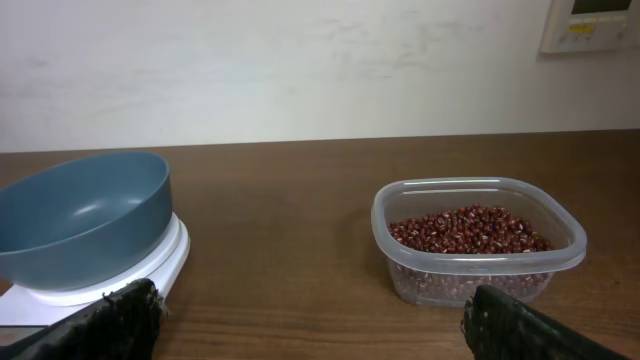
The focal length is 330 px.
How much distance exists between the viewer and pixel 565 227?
0.851ft

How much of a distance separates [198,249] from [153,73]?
14.73 inches

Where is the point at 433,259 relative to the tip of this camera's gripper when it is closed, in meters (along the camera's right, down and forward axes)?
(0.085, 0.024, 0.141)

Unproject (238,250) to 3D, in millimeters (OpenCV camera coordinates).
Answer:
(-89, 81, 367)

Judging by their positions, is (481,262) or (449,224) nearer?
(481,262)

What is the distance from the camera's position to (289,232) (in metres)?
0.390

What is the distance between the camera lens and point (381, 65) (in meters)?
0.550

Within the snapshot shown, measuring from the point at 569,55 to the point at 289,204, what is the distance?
1.689 feet

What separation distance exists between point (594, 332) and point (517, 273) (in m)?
0.099

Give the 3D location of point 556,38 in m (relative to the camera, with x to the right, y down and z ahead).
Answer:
(0.377, -0.222, 0.506)

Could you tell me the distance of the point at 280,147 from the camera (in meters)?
0.610

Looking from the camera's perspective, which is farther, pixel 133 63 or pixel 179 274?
pixel 133 63

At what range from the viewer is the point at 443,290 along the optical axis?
261 millimetres

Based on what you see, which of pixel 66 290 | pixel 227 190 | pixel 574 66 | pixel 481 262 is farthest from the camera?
pixel 574 66

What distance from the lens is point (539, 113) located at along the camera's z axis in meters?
0.575

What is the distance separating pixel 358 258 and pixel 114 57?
1.800ft

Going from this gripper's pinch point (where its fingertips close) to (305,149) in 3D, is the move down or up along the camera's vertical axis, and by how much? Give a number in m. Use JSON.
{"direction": "up", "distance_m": 0.089}

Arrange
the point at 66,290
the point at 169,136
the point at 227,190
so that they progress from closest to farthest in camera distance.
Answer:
1. the point at 66,290
2. the point at 227,190
3. the point at 169,136

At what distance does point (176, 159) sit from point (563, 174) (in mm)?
625

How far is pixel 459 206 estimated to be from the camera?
33.0 cm

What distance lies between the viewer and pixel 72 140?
65.5 cm

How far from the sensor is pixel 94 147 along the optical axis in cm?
66.1

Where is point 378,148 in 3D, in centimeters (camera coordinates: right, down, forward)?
(10.9, -5.5, 57.8)

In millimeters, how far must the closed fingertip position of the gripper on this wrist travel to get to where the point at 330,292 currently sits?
225

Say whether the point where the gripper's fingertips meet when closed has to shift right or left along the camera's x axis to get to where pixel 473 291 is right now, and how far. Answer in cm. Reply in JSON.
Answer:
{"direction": "right", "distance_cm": 12.5}

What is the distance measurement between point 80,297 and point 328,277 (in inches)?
8.68
